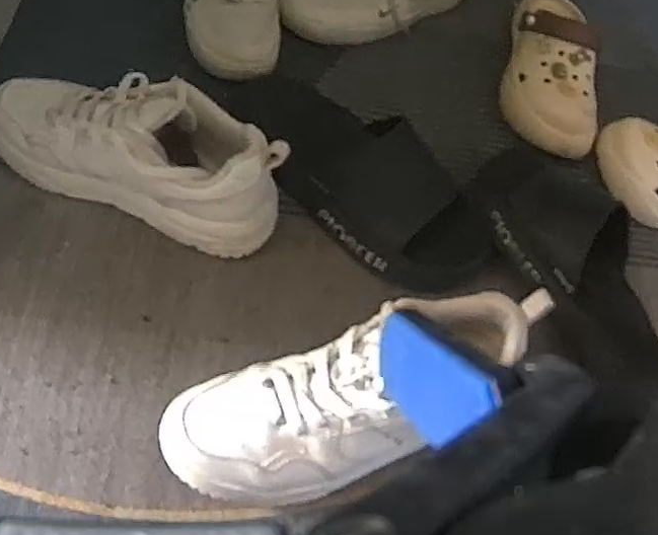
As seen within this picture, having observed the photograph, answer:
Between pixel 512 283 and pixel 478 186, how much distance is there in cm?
9.9

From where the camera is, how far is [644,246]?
76.7 centimetres

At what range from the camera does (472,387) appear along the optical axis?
0.114 meters

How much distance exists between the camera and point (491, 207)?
710 millimetres

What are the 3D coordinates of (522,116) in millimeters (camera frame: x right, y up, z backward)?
(213, 154, -784)

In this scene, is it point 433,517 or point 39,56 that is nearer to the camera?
point 433,517

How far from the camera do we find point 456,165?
0.771 m

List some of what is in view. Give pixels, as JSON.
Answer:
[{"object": "dark entry mat", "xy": [404, 98]}]

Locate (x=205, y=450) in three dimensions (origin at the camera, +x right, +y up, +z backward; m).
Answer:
(-0.084, -0.133, -0.529)

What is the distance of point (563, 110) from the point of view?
2.512ft

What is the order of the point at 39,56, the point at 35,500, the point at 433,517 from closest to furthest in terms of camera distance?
the point at 433,517 → the point at 35,500 → the point at 39,56

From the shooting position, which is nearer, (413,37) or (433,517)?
(433,517)

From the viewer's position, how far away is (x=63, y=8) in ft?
2.547

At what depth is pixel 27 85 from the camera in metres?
0.648

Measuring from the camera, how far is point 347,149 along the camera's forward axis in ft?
2.341

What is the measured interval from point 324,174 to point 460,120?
193mm

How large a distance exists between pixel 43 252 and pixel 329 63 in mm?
376

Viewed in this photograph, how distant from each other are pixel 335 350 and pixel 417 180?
209 mm
